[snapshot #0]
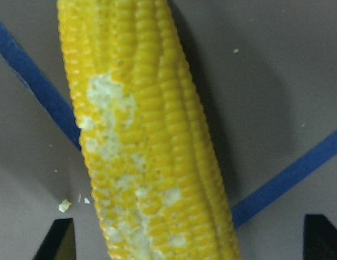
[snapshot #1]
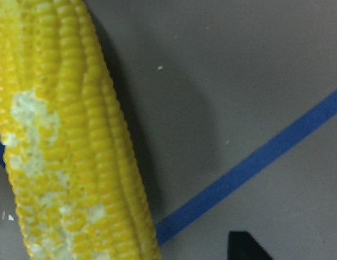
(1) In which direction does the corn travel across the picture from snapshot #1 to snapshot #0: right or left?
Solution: right
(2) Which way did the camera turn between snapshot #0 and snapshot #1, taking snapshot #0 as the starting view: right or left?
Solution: right
